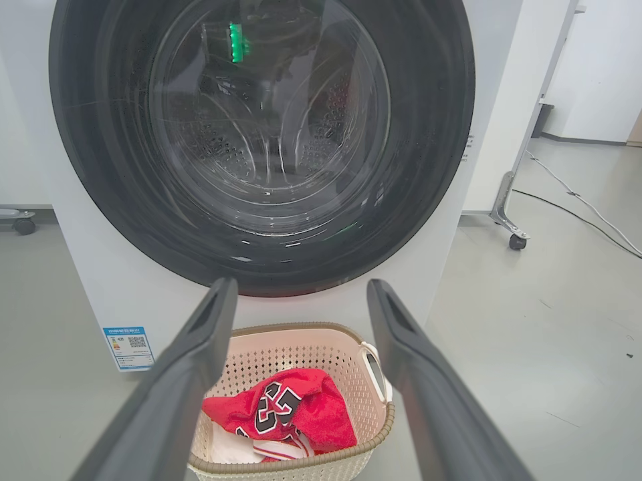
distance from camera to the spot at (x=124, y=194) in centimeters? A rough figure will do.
Roughly 39 centimetres.
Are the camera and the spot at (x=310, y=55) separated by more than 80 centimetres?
No.
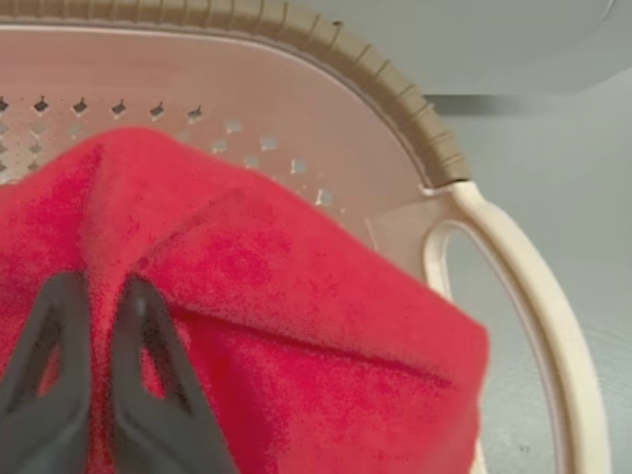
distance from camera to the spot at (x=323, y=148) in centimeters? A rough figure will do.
Roughly 21 centimetres.
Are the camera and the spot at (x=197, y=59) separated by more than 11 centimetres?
Yes.
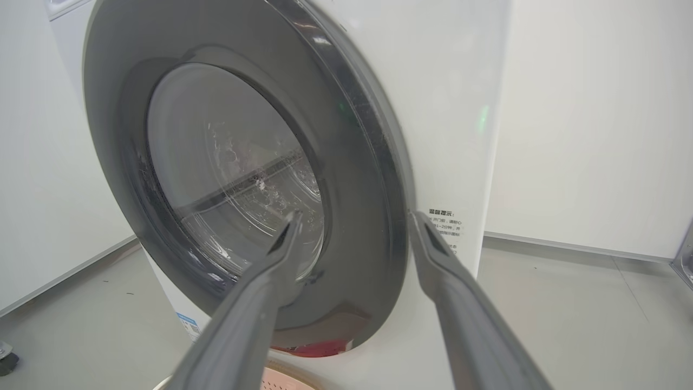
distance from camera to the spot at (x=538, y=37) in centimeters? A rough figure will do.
Roughly 59 centimetres.
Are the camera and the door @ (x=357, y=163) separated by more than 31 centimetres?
No.
